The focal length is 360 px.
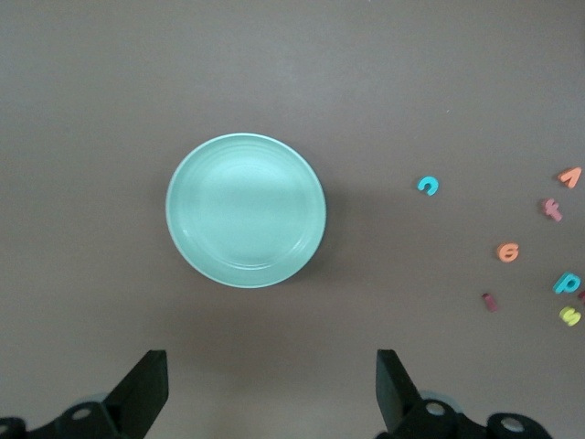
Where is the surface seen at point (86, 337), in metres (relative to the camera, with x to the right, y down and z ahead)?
(-0.306, 0.166, 0.514)

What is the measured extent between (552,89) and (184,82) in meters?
0.444

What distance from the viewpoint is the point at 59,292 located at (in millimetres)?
496

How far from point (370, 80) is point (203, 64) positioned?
0.200 meters

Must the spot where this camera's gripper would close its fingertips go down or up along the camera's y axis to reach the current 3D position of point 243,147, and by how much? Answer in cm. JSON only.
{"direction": "up", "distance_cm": 15.5}

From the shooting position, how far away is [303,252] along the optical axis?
0.456m

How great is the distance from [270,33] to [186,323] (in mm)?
398

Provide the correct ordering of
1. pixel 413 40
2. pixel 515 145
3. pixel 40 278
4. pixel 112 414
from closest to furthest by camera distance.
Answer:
pixel 112 414
pixel 413 40
pixel 515 145
pixel 40 278

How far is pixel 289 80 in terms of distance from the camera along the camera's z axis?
42.3 cm

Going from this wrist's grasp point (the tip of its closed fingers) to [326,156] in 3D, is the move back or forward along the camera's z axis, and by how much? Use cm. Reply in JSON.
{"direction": "forward", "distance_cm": 28.2}

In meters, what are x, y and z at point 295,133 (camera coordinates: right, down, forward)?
(0.000, -0.112, 0.439)

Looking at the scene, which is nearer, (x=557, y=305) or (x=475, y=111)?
(x=475, y=111)

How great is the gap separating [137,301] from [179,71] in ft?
1.028

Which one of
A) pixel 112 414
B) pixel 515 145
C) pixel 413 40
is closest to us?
pixel 112 414

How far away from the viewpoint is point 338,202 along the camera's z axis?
0.461 m

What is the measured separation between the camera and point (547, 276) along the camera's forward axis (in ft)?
1.598

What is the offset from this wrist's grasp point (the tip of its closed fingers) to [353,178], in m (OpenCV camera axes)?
(0.084, -0.119, 0.289)

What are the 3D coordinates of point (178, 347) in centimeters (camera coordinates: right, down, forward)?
(-17.1, 18.1, 51.8)

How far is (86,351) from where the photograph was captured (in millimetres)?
520

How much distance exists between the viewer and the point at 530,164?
1.467ft

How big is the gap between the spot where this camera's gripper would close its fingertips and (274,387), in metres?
0.415

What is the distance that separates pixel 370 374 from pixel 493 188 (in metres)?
0.315

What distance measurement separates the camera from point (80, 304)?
19.70 inches

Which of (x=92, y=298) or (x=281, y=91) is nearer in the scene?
(x=281, y=91)

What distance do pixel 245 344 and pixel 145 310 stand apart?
150 millimetres

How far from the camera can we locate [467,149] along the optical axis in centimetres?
44.2
